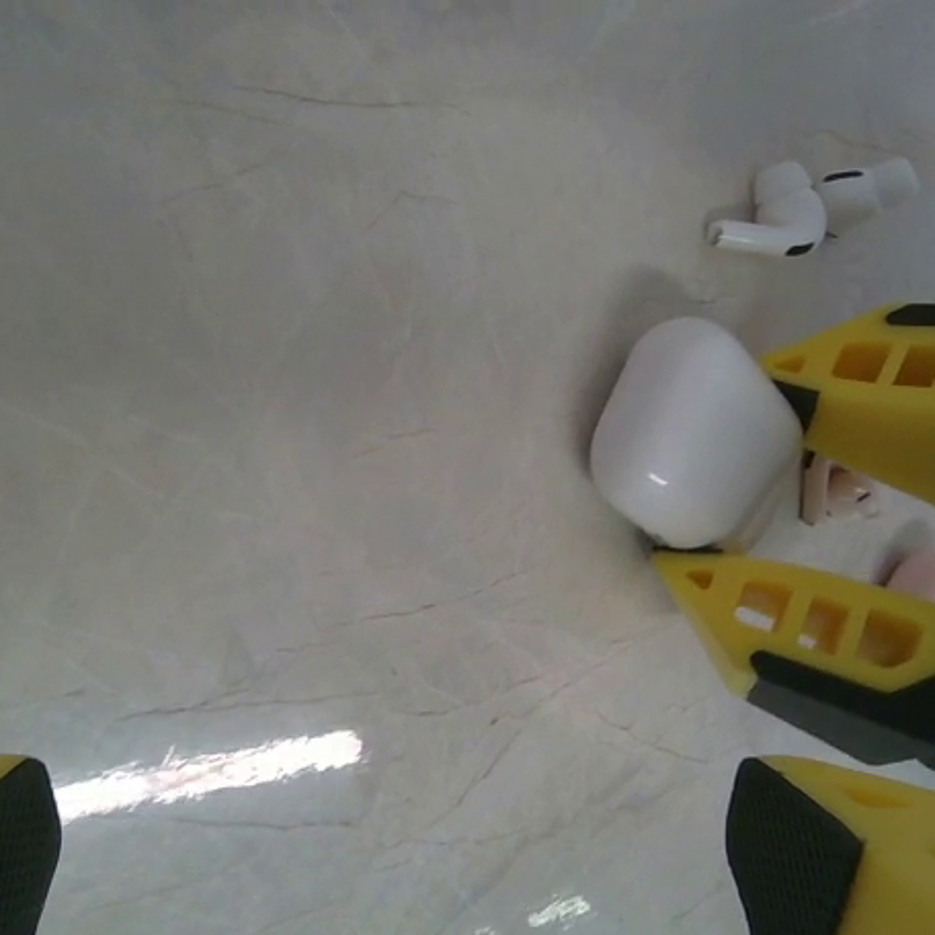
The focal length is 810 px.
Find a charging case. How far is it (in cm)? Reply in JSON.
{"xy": [696, 431], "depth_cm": 16.5}
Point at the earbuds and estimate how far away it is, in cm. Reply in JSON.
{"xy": [808, 204], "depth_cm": 18.7}
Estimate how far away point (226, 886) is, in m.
0.14
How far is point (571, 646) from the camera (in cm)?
18.6
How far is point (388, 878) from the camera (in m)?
0.17
